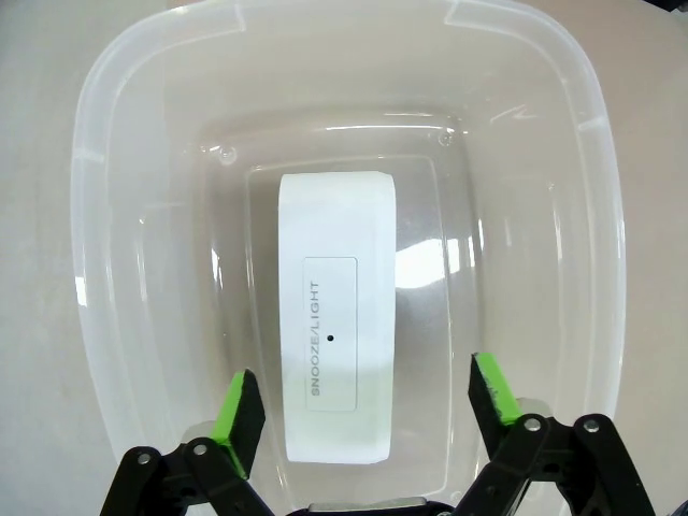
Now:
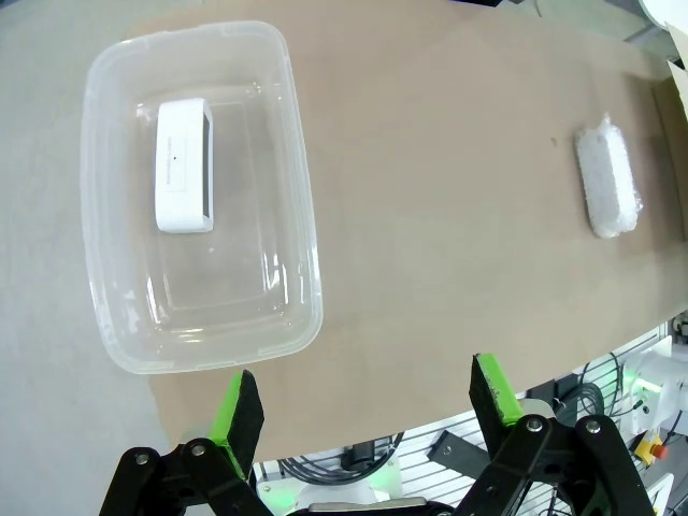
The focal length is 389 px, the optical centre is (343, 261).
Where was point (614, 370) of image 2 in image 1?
out of view
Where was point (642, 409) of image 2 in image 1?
out of view
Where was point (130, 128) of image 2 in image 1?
[198, 196]
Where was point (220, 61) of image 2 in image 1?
[410, 74]
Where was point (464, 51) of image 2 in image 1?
out of view
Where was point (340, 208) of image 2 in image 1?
[569, 353]
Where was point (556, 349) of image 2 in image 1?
out of view
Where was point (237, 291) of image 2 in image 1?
[402, 484]
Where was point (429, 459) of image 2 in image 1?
out of view
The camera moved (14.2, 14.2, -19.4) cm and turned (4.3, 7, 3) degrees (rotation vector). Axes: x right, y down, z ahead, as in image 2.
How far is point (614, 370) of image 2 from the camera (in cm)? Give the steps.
In image 1: out of view, so can't triangulate
Depth by eye ≈ 72.8 cm
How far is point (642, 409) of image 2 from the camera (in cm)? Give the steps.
In image 1: out of view, so can't triangulate
Depth by eye ≈ 70.2 cm
